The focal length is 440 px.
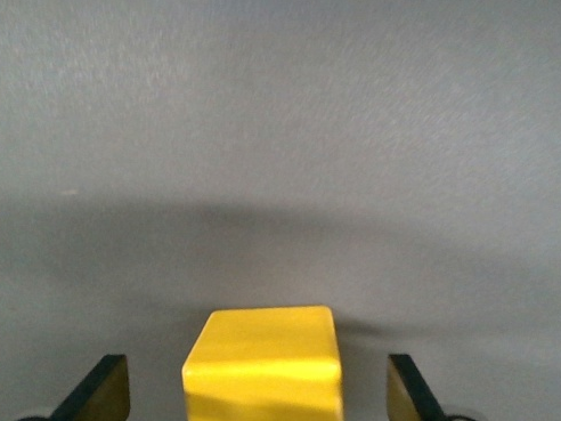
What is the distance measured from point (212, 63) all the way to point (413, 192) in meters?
0.095

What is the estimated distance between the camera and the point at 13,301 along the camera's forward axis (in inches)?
7.39

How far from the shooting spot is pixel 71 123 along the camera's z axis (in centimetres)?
17.8

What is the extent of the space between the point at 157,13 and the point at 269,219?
0.092 metres

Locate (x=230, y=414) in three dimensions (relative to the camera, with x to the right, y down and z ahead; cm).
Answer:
(-1.5, 6.2, 13.2)

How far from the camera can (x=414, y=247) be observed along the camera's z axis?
7.11 inches

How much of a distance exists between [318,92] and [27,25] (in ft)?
0.390

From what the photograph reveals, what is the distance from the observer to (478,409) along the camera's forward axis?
188mm

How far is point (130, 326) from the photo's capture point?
0.188 metres

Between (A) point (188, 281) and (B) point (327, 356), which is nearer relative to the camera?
(B) point (327, 356)

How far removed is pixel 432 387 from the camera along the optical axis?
7.37 inches

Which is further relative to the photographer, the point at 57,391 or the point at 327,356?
the point at 57,391

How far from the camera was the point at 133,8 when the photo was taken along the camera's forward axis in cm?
17.2

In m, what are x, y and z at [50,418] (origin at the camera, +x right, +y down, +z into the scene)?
(-0.061, 0.055, 0.115)

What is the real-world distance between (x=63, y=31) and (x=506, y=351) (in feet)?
0.736

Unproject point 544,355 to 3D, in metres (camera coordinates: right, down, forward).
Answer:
(0.111, 0.061, 0.185)

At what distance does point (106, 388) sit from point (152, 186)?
0.262ft

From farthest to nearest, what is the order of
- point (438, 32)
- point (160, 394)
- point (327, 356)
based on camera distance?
1. point (160, 394)
2. point (438, 32)
3. point (327, 356)

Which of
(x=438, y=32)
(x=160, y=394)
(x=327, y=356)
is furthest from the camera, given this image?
(x=160, y=394)

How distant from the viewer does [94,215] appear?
182 millimetres

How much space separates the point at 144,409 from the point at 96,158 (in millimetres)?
111

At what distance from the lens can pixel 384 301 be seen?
0.184m
